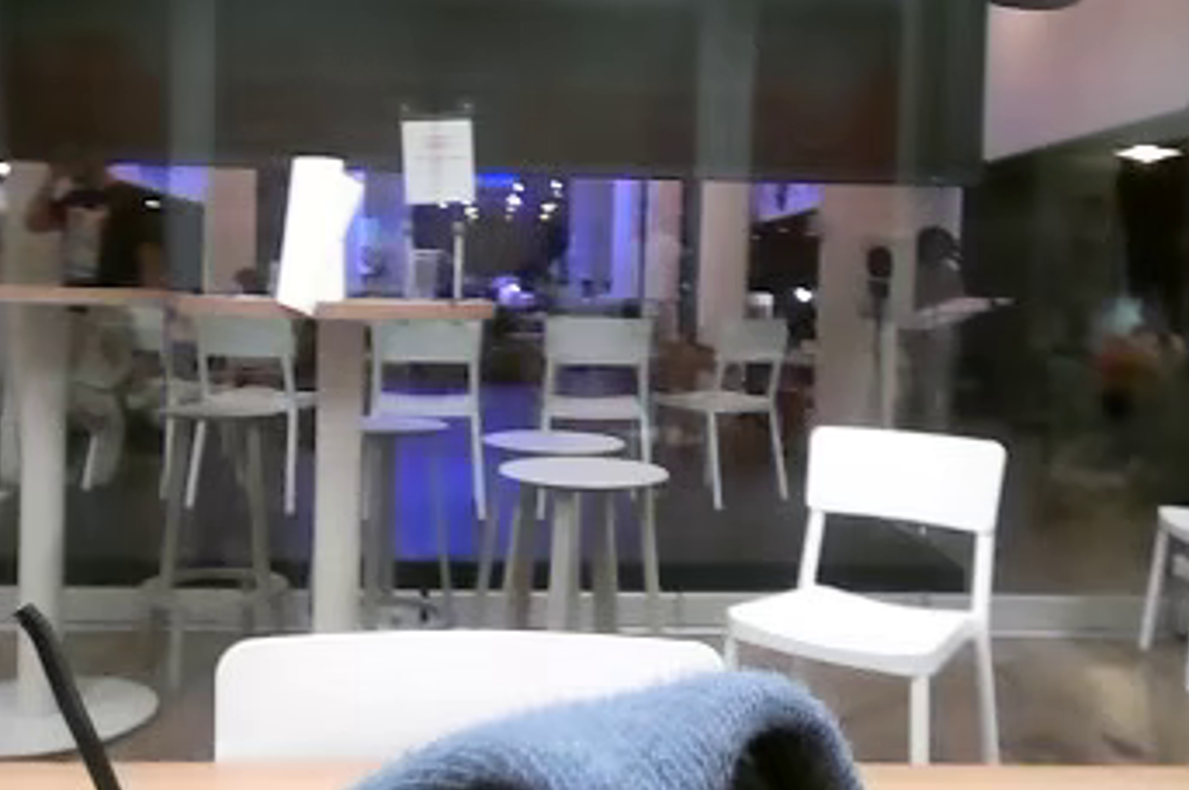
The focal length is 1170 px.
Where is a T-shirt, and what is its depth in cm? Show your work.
Pixel: (109, 216)
Edge pixels: (109, 185), (109, 285)
Apparent size = 285 − 185 = 100 px
Actual size ≈ 24.1 cm
Distance from the camera = focal length × actual size / apparent size = 1170 × 24.1 / 100 = 282.0 cm
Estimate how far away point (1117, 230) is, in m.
3.046
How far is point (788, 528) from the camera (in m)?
3.082
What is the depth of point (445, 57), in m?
2.860
